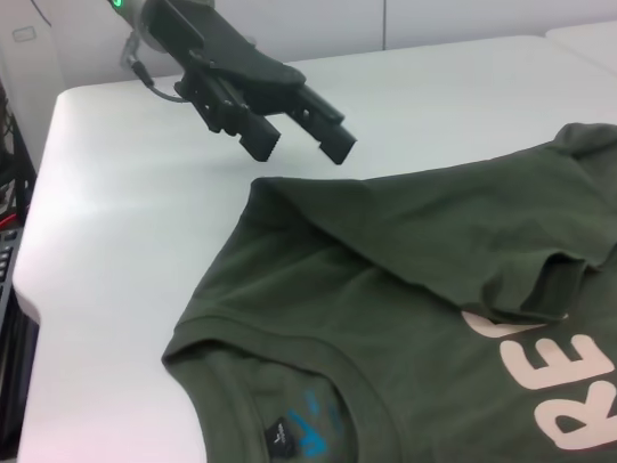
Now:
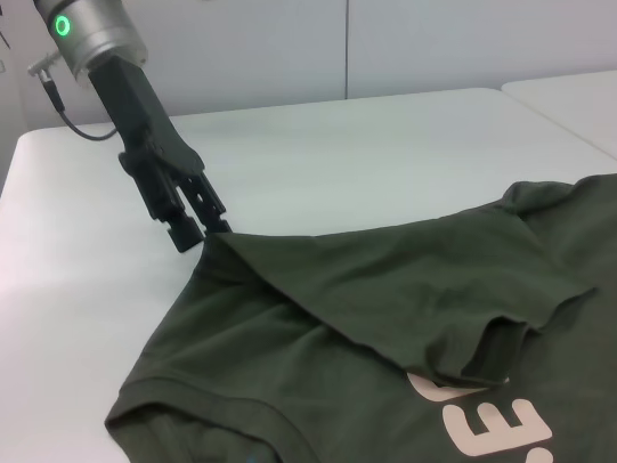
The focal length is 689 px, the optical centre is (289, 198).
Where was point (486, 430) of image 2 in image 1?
[545, 364]
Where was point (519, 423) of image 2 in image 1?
[579, 358]
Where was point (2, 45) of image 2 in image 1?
[33, 11]
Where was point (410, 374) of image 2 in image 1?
[464, 313]
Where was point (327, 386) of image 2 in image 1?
[382, 323]
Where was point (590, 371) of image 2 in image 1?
out of view
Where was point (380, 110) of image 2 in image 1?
[419, 60]
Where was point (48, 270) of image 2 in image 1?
[95, 219]
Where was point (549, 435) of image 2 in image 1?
[611, 368]
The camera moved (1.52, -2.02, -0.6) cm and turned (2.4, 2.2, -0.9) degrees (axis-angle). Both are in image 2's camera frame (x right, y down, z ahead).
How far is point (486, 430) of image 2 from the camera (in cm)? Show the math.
In image 1: (545, 364)
Lens distortion: small
With the camera's turn undone = (545, 364) rotated by (-2.4, -2.2, 0.9) degrees = (515, 396)
Disparity in y = 396 − 430 = -34 px
Pixels from centre = 396 − 198 = 198 px
Depth = (focal length × move down − pixels from centre × move ahead) / disparity = (689 × (-2.02) − 198 × (-0.6)) / (-34) = (-1391.78 − (-118.8)) / (-34) = -1272.98 / (-34) = 37.4 cm
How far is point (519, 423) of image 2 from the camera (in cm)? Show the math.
In image 1: (579, 358)
Lens distortion: small
With the camera's turn undone = (579, 358) rotated by (-2.4, -2.2, 0.9) degrees = (549, 390)
Disparity in y = 390 − 423 = -33 px
Pixels from centre = 390 − 198 = 192 px
Depth = (focal length × move down − pixels from centre × move ahead) / disparity = (689 × (-2.02) − 192 × (-0.6)) / (-33) = (-1391.78 − (-115.2)) / (-33) = -1276.58 / (-33) = 38.7 cm
